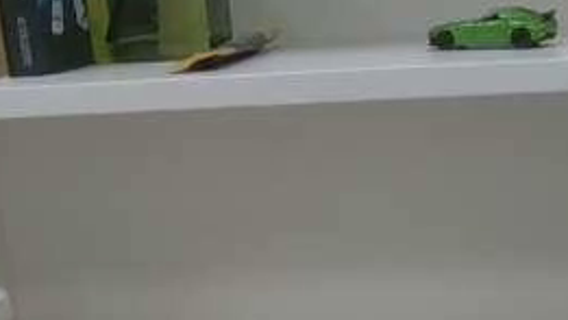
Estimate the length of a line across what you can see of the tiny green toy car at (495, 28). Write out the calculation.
True size: about 7.9 cm
Endpoints: (429, 33), (555, 25)
Size in the image = sqrt((555 - 429)^2 + (33 - 25)^2) = 126 px
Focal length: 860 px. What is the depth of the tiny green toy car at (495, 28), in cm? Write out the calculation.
Depth = focal length * true size / size in the image = 860 * 7.9 / 126 = 53.9 cm
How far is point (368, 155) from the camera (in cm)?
73.2
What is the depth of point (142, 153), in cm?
74.9
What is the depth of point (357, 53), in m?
0.579
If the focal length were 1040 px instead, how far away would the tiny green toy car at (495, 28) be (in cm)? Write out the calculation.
Depth = focal length * true size / size in the image = 1040 * 7.9 / 126 = 65.2 cm
